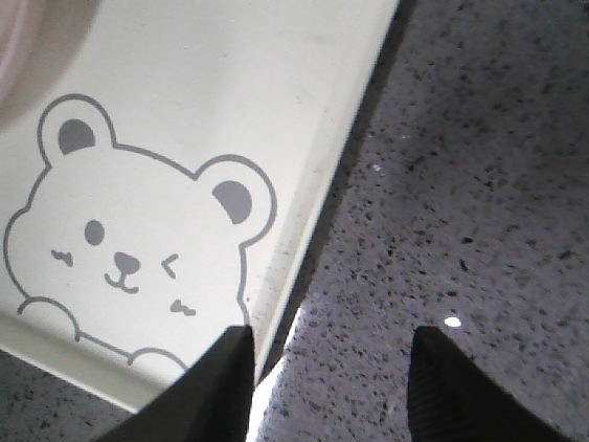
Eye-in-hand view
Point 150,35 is 0.000 m above the countertop.
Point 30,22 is 0.020 m above the countertop.
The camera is 0.183 m above the countertop.
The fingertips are 0.072 m off the countertop.
